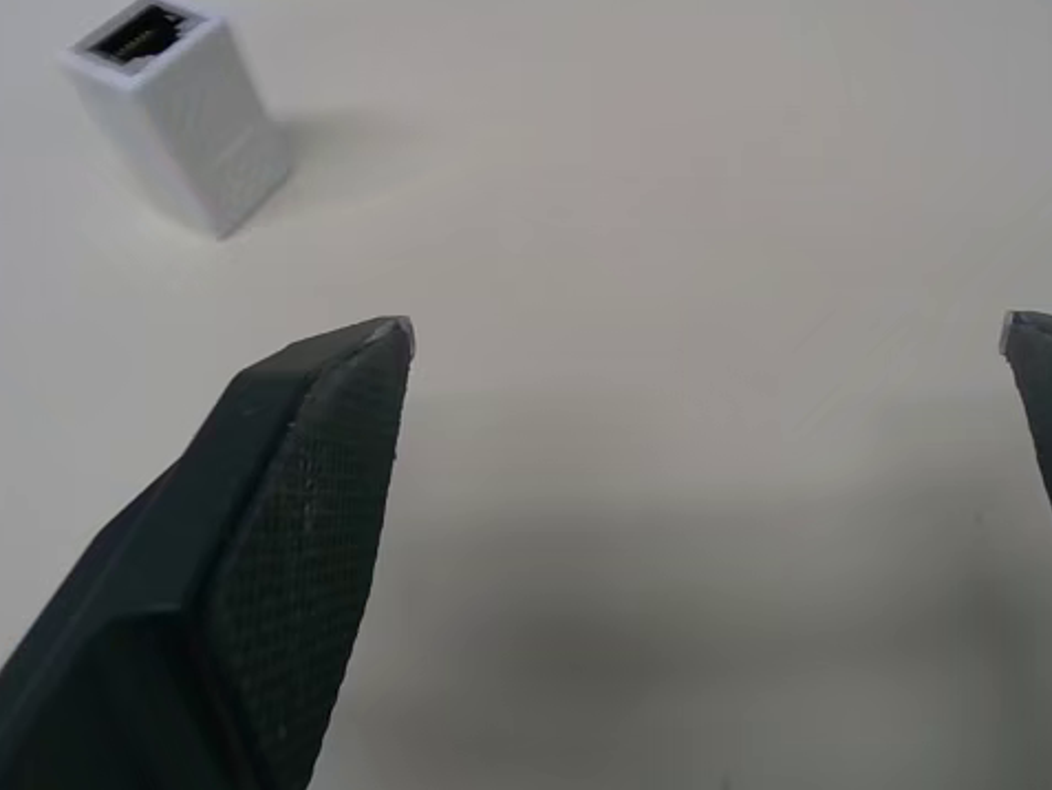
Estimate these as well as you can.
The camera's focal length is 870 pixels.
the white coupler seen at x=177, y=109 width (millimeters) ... 27
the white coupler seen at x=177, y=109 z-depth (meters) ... 0.14
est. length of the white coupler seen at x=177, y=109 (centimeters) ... 4
